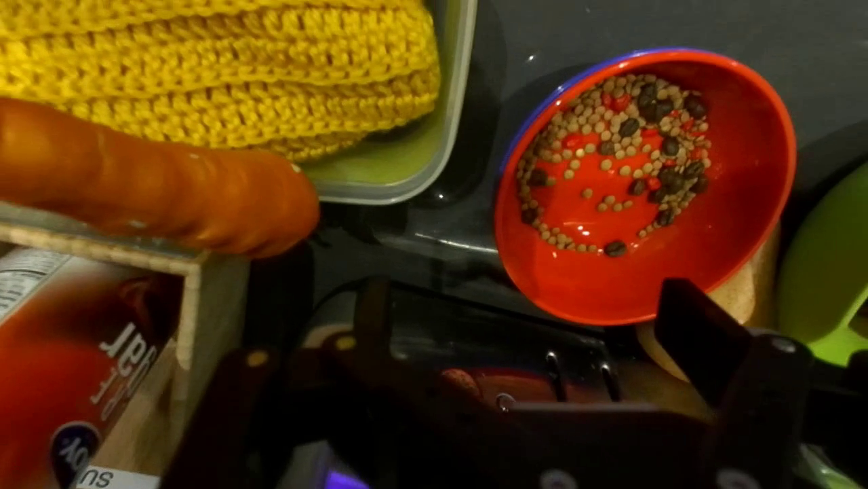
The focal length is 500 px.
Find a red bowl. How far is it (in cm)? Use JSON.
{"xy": [746, 177], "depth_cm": 25.1}
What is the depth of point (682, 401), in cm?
28.1
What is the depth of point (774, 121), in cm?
21.9
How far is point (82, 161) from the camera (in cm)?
10.4
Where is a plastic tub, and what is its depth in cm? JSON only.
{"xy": [399, 167], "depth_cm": 22.2}
